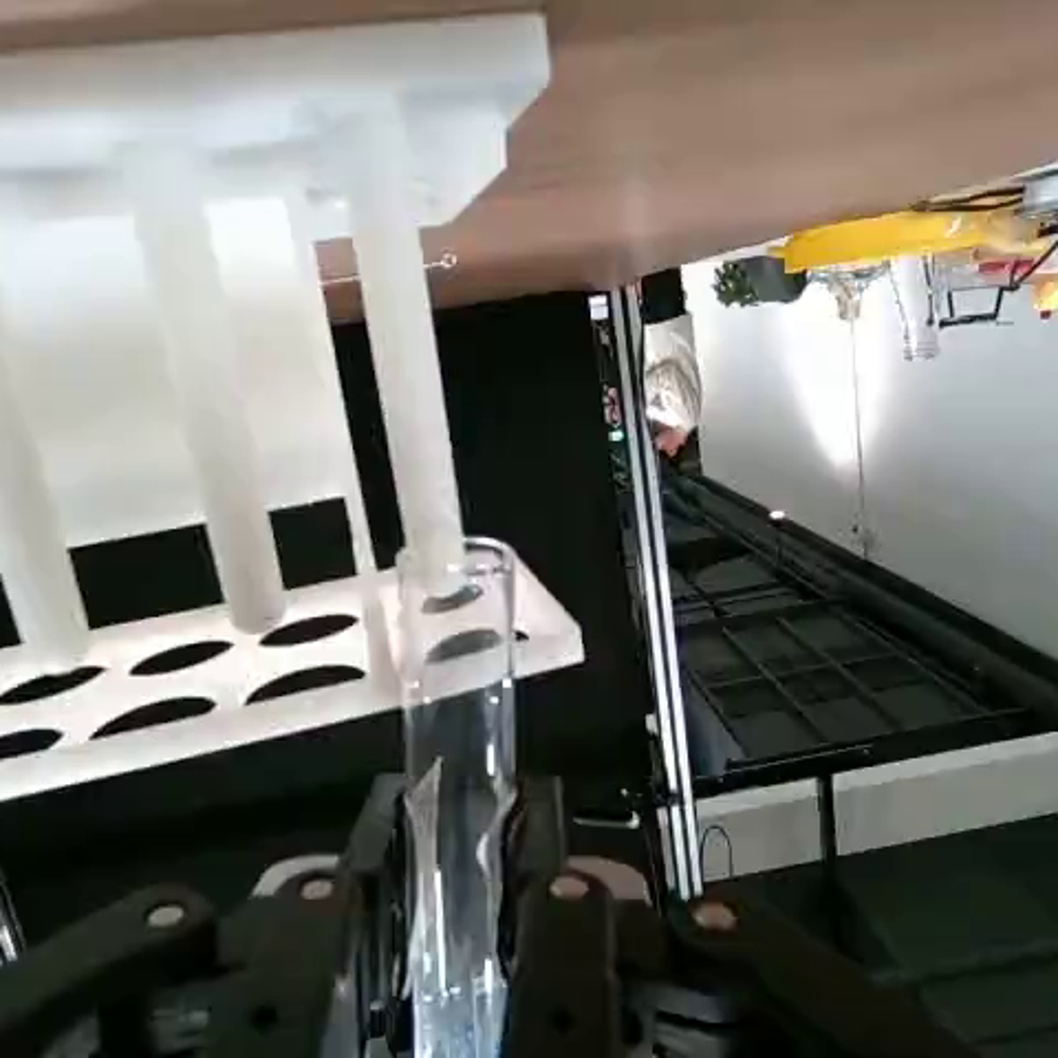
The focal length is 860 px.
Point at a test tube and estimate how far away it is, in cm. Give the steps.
Pixel: (455, 607)
Edges: (406, 797), (514, 797)
Apparent span = 514 - 406 = 108 px
Actual span ~ 1.7 cm
Depth = focal length * actual span / apparent span = 860 * 1.7 / 108 = 13.5 cm
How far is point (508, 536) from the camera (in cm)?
134.8
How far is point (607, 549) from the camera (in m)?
1.36
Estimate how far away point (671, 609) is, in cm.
137.0
